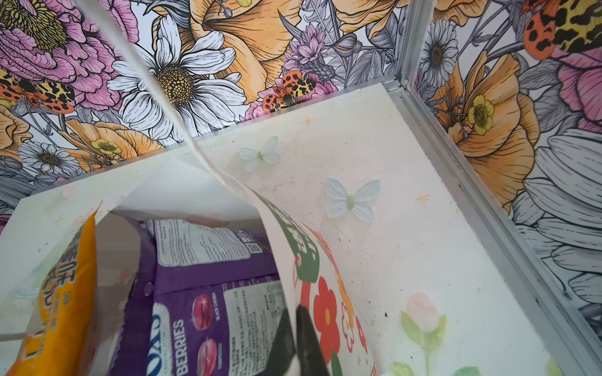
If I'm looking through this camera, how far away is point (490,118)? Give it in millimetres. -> 366 millimetres
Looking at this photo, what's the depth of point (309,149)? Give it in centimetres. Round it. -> 50 centimetres
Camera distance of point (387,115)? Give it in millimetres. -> 503 millimetres
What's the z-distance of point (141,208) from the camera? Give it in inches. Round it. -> 6 inches
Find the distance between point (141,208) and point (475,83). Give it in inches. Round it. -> 21 inches
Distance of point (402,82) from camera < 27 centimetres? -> No
